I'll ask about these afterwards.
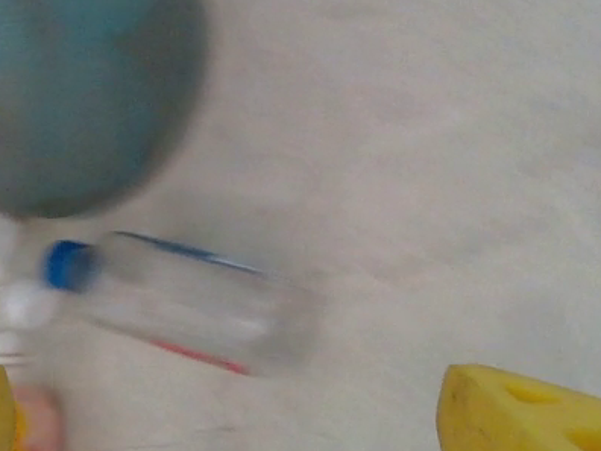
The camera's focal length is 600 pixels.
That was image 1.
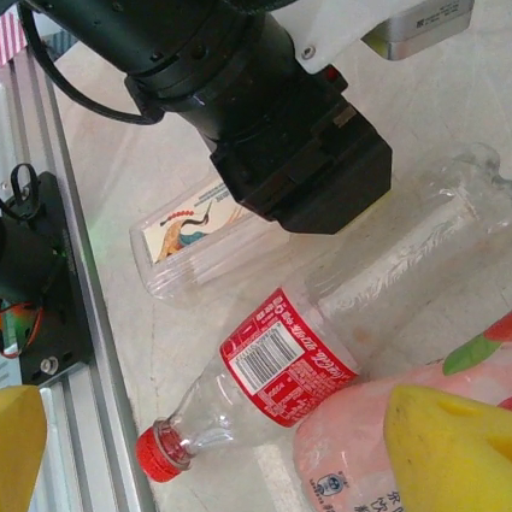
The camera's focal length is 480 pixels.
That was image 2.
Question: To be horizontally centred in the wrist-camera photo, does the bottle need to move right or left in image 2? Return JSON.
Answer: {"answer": "left"}

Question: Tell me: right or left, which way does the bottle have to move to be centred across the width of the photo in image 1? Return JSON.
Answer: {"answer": "right"}

